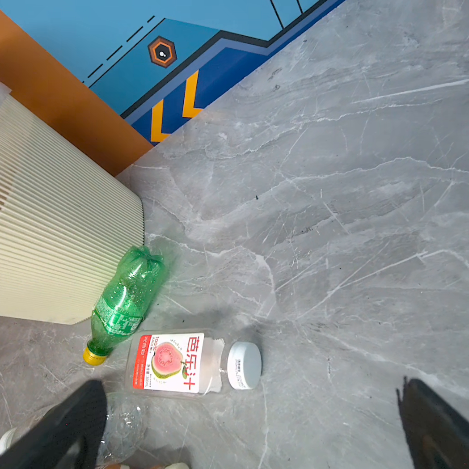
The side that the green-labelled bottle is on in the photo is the left.
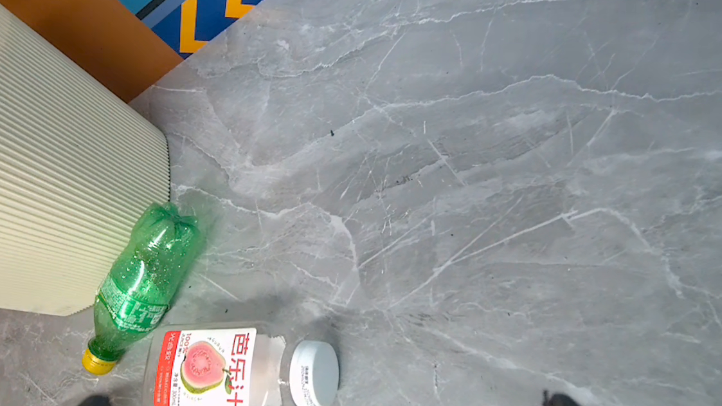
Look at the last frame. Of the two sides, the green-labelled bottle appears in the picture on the left.
